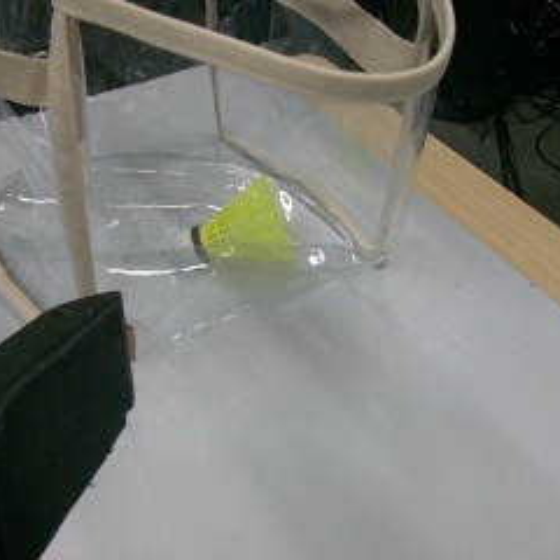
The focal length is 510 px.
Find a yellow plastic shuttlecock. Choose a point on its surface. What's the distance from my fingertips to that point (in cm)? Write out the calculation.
Where the fingertips would meet: at (372, 309), depth ~ 11.2 cm
Yellow plastic shuttlecock: at (246, 234), depth ~ 34.3 cm
Ahead = object depth - fingertip depth = 34.3 - 11.2 = 23.1 cm
Right of the fingertips ~ -6.7 cm
Down from the fingertips ~ -3.7 cm
Distance = sqrt(ahead**2 + right**2 + down**2) = sqrt(23.1**2 + (-6.7)**2 + (-3.7)**2) = 24.3 cm
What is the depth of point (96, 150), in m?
0.434
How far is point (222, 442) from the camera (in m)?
0.292
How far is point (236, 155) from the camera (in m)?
0.447
